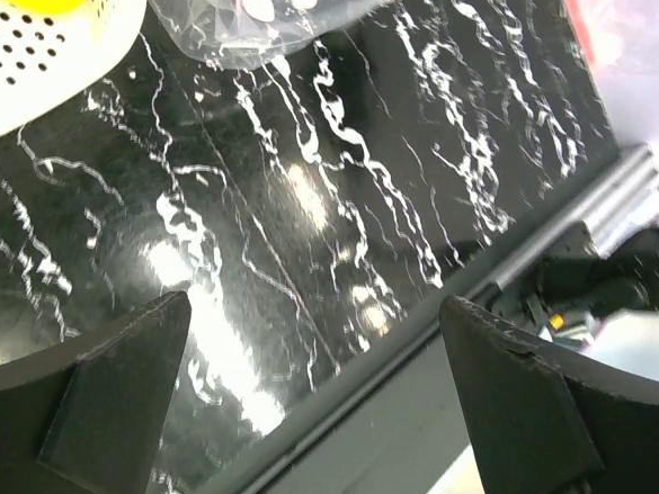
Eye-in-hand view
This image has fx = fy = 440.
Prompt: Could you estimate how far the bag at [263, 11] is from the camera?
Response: 29.2 cm

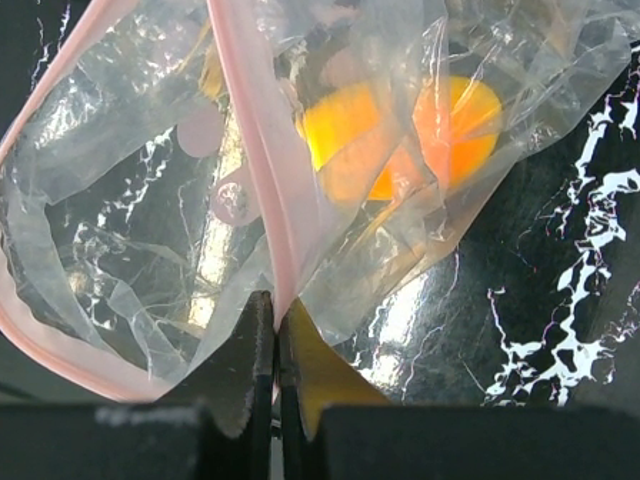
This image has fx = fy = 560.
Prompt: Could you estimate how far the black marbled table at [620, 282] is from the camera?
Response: 36.1 cm

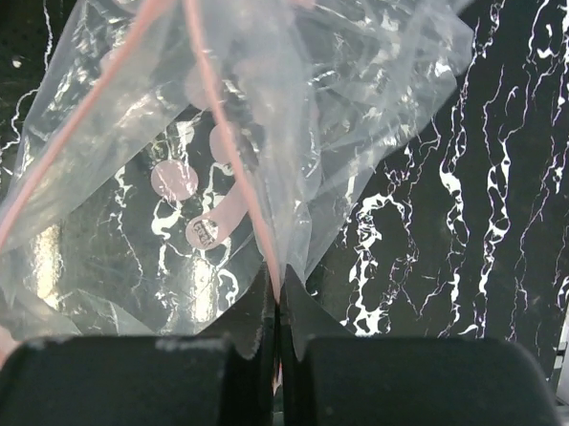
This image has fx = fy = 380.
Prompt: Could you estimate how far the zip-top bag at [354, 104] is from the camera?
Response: 31.8 cm

